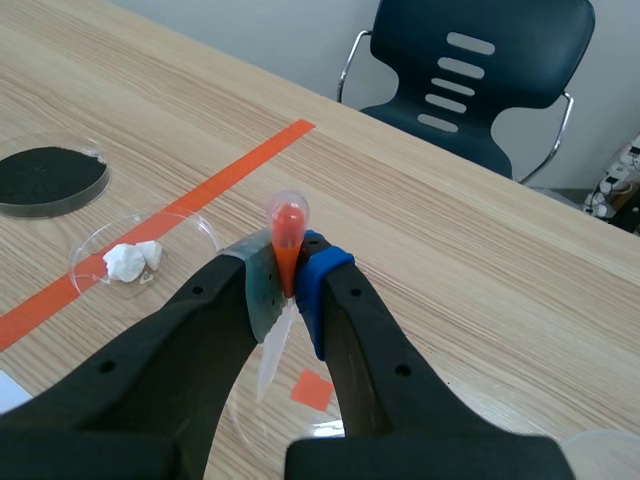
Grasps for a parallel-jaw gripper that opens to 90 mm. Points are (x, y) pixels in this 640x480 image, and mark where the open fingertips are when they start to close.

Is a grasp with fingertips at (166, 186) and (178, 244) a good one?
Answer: No

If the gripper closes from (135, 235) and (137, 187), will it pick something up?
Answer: No

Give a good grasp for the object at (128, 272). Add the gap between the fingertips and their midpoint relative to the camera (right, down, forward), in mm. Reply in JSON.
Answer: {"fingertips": [[127, 298], [138, 237]], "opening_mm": 50, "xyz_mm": [-124, 18, 251]}

